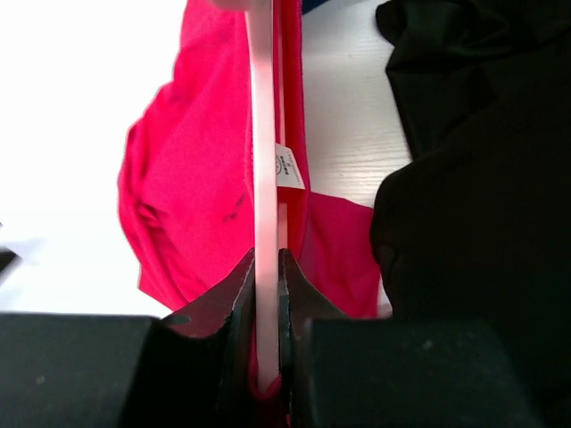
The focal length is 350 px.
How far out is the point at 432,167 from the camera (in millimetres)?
318

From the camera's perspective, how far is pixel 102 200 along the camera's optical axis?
16.05 inches

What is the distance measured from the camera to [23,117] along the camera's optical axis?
1.418ft

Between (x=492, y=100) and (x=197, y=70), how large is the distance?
27.8 cm

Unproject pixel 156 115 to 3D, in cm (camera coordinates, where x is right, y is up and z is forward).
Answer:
(-13.1, 10.6, 35.3)

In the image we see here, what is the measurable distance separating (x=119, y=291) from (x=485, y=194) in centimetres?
38.7

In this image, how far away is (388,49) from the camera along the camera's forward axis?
35.3 centimetres

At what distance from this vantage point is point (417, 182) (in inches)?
12.68

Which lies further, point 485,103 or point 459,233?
point 485,103

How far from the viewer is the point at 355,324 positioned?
0.034 metres

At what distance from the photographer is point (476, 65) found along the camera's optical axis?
0.325 m

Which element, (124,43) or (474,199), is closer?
(474,199)

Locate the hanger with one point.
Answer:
(264,134)

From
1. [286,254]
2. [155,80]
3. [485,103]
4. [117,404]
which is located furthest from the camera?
[155,80]

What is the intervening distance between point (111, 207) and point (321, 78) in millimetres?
278

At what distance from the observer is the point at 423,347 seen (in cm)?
3.3

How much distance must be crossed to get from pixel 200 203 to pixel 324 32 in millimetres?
221

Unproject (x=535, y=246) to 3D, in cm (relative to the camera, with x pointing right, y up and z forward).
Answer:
(18.7, -2.0, 25.8)
